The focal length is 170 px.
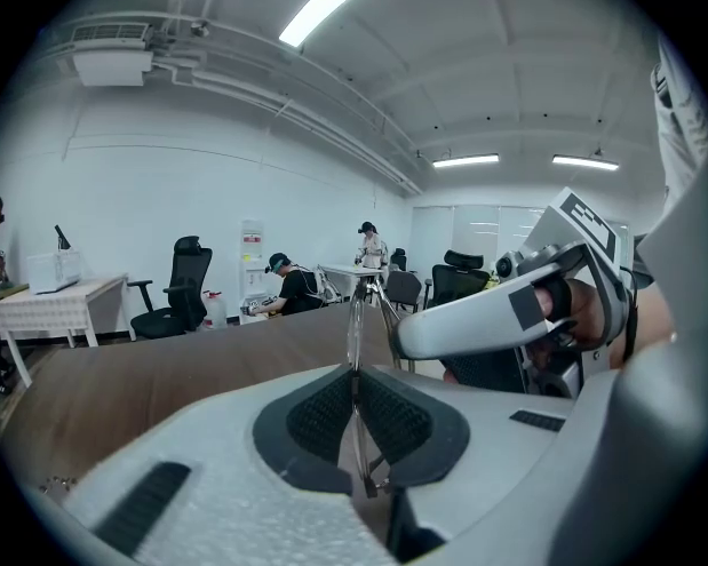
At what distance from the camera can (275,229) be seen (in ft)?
7.13

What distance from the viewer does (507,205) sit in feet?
9.19

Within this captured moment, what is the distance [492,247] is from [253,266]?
4.42 metres

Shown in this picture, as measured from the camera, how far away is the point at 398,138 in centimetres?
296.2

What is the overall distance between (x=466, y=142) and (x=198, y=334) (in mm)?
4707

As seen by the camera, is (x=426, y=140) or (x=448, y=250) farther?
(x=426, y=140)

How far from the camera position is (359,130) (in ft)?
8.49

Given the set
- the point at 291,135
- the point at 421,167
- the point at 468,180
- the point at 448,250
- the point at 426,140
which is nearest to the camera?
the point at 448,250

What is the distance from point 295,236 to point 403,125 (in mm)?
3136

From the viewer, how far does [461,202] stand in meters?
3.49

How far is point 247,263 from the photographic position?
1.79 m

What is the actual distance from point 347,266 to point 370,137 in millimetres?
2633

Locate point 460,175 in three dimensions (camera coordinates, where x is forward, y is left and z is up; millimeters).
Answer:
(3392, -2578, 2598)

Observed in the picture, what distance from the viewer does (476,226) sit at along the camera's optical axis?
3345 mm

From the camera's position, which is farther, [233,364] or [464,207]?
[464,207]

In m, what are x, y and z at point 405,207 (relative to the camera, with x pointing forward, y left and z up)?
(4.442, -1.422, 2.086)

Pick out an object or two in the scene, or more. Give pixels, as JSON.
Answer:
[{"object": "glasses", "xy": [356, 334]}]

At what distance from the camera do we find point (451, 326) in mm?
84
